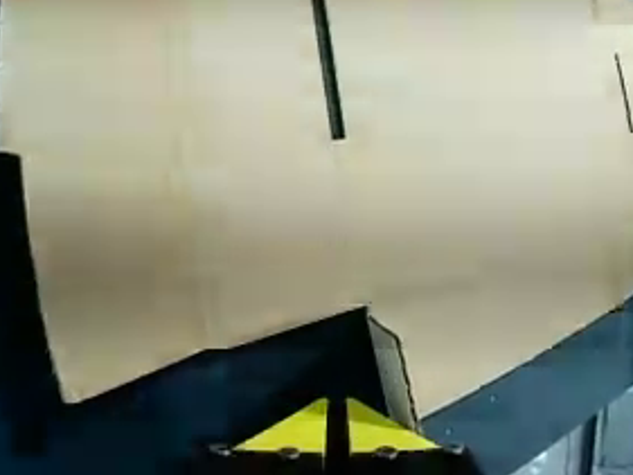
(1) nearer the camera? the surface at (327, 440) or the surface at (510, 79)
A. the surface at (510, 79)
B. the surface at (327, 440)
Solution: B. the surface at (327, 440)
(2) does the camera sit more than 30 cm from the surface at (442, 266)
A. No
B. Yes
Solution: A. No
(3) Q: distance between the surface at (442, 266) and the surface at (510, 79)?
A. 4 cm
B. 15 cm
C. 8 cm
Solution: C. 8 cm
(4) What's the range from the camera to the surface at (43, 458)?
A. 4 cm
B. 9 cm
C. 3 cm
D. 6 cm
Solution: B. 9 cm
